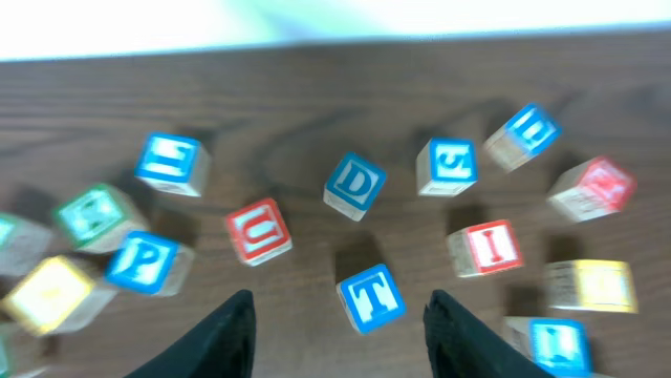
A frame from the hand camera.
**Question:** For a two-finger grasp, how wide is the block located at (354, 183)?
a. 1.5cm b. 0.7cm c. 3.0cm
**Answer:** c

